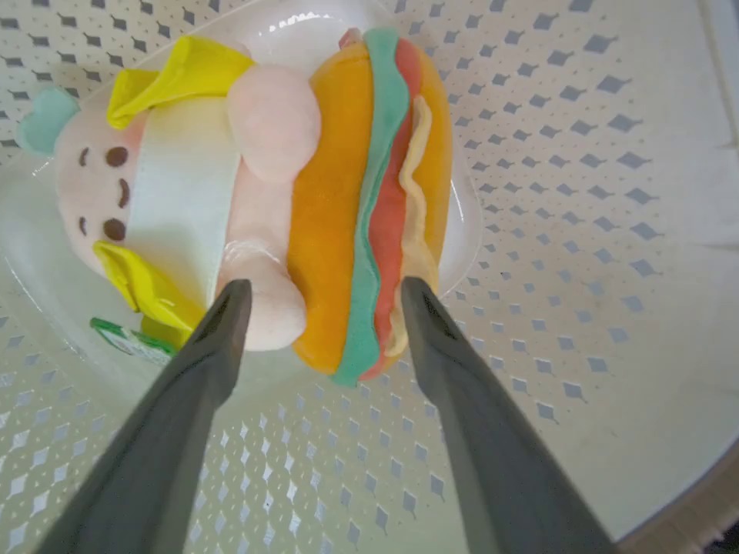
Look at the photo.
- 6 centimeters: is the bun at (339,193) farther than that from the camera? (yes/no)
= Yes
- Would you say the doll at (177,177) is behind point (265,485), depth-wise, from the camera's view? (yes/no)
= No
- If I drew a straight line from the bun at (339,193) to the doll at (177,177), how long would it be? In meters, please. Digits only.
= 0.057
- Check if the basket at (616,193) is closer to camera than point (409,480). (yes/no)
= Yes
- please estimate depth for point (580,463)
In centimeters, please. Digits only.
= 12.5
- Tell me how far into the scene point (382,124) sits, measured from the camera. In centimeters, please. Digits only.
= 11.7
